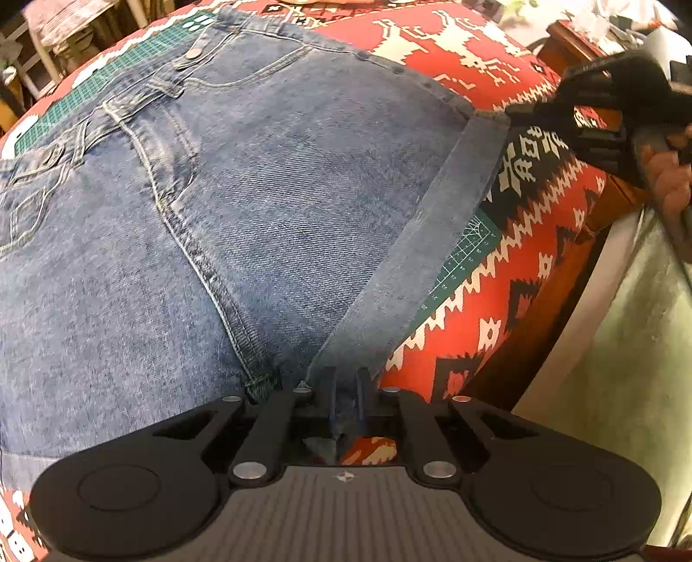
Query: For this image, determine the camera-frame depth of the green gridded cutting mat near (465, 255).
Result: 20.5 cm
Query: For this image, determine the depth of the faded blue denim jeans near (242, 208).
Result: 18.2 cm
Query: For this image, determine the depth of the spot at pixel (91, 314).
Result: 15.6 cm
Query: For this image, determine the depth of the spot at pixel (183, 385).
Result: 15.7 cm
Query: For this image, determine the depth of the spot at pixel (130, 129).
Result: 18.2 cm
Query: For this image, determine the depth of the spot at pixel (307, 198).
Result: 18.9 cm
